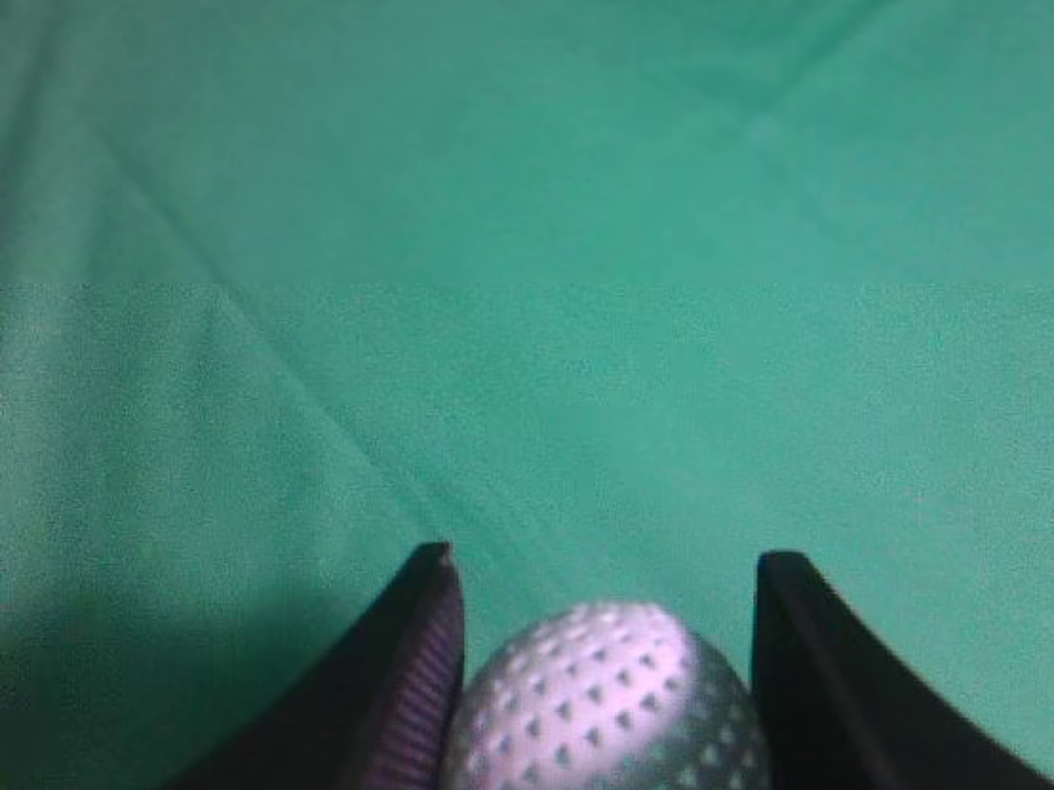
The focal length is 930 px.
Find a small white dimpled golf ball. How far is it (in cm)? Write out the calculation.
Pixel: (609, 720)
Edges: (455, 716), (754, 716)
Span in the image = 754 - 455 = 299 px
Real span ≈ 3.3 cm
Depth = focal length · real span / span in the image = 930 · 3.3 / 299 = 10.3 cm
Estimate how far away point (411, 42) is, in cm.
39.3
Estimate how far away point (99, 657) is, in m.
0.28
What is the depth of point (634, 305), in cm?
31.0
